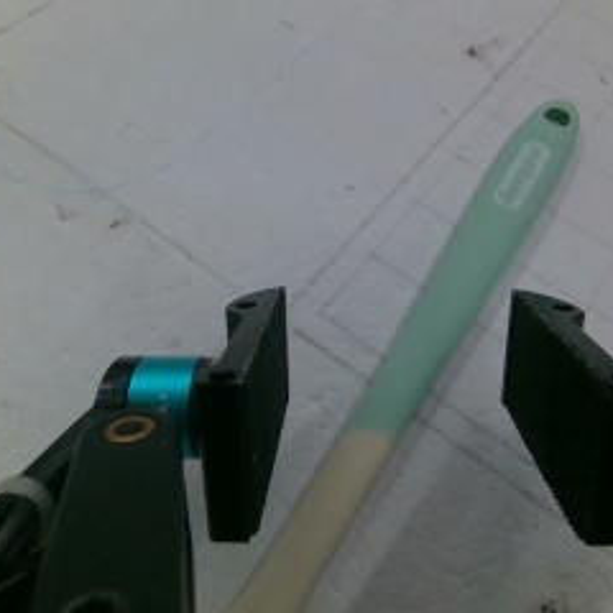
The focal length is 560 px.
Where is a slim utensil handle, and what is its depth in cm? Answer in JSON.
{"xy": [468, 261], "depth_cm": 12.9}
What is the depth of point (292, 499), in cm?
10.5
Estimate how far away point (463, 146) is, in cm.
14.9
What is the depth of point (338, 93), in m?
0.157
